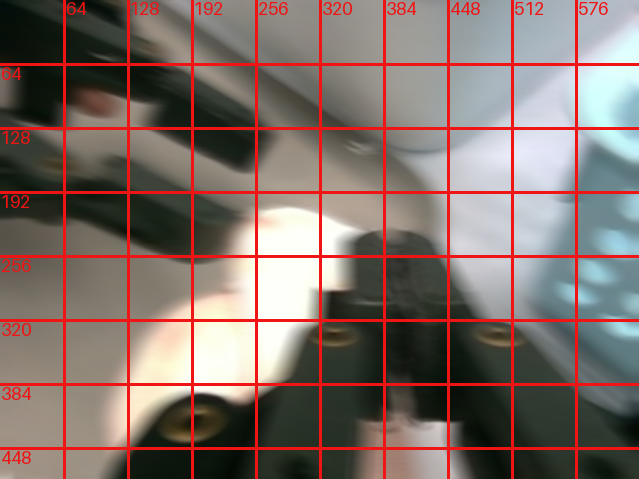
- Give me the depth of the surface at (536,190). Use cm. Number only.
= 17.8
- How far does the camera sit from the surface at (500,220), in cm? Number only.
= 17.2
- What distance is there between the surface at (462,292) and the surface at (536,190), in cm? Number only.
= 12.5
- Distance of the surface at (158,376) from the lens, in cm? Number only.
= 11.9
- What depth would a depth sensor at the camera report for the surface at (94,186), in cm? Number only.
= 11.4
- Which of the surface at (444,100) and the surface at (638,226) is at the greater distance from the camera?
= surface at (444,100)
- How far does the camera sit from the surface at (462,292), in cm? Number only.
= 7.6
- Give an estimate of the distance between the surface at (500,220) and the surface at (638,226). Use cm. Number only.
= 7.8
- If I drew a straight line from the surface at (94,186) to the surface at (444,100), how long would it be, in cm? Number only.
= 12.6
